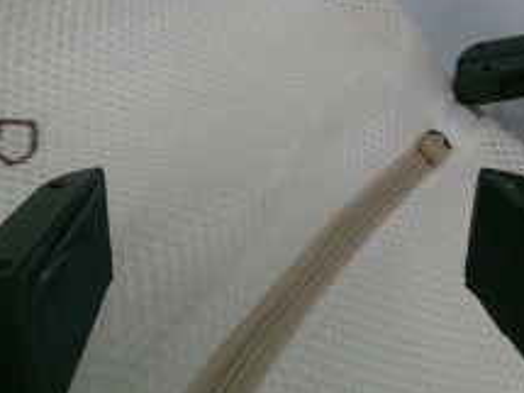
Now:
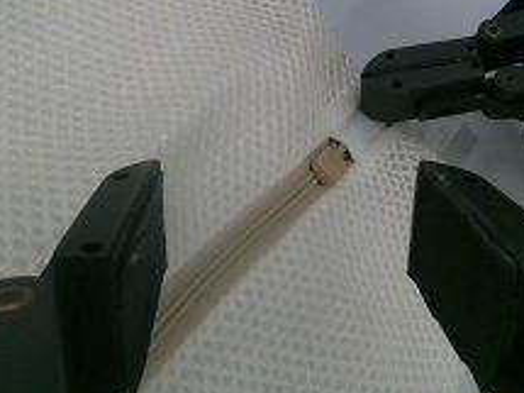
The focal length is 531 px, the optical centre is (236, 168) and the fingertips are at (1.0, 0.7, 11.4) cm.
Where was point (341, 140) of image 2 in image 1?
[440, 130]
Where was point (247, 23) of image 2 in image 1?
[362, 33]
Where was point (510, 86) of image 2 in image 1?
out of view
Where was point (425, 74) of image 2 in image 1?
[510, 60]
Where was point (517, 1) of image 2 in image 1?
out of view
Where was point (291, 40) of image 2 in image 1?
[398, 45]
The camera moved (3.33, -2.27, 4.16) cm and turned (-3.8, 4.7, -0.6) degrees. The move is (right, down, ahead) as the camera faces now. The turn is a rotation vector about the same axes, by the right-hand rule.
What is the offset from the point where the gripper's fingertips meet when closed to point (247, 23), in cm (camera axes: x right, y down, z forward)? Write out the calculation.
Match in image 1: (362, 33)
Lens distortion: small
Corrected for the turn = (362, 33) rotated by (3.8, -4.7, 0.6) degrees = (320, -2)
Disparity in x = 320 - 247 = 73 px
Pixels from centre = 320 - 236 = 84 px
Depth = (focal length * move right - pixels from centre * move ahead) / disparity = (531 * 3.33 - 84 * 4.16) / 73 = (1768.23 - 349.44) / 73 = 1418.79 / 73 = 19.4 cm
Right of the camera = (x - centre x) * depth / focal length = (247 - 236) * 19.4 / 531 = 0.4 cm
Down from the camera = (y - centre y) * depth / focal length = (23 - 168) * 19.4 / 531 = -5.3 cm
Offset = (right, down, depth) - fingertips = (0.4, -5.3, 19.4) - (1.0, 0.7, 11.4) = (-0.6, -6.0, 8.0) cm
Between the fingers? no
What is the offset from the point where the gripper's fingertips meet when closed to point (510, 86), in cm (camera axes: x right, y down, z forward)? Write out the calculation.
Match in image 1: out of view, so can't triangulate
Depth by eye ~ 17.2 cm
Right of the camera = (x - centre x) * depth / focal length = (510 - 236) * 17.2 / 531 = 8.9 cm
Down from the camera = (y - centre y) * depth / focal length = (86 - 168) * 17.2 / 531 = -2.7 cm
Offset = (right, down, depth) - fingertips = (8.9, -2.7, 17.2) - (1.0, 0.7, 11.4) = (7.9, -3.4, 5.8) cm
Between the fingers? no
